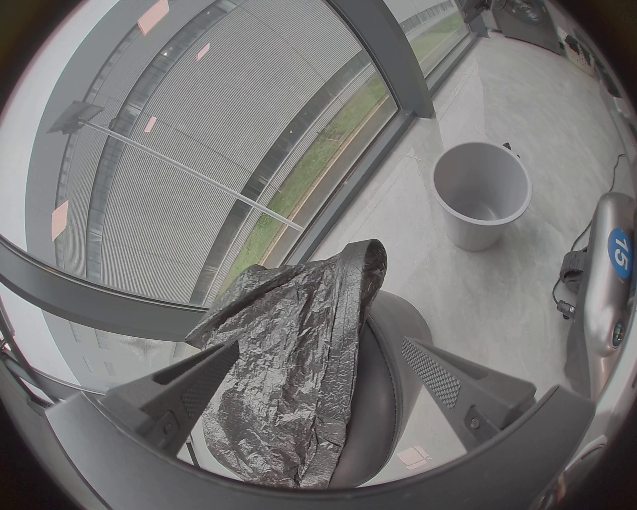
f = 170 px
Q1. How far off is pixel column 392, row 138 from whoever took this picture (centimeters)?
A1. 66.1 cm

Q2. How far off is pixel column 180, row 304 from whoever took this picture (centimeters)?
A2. 64.9 cm

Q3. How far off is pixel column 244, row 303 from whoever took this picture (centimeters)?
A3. 17.5 cm

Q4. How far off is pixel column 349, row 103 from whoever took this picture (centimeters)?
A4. 55.2 cm

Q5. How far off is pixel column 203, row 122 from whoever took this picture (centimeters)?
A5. 37.1 cm

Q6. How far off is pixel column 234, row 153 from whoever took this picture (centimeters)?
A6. 47.7 cm

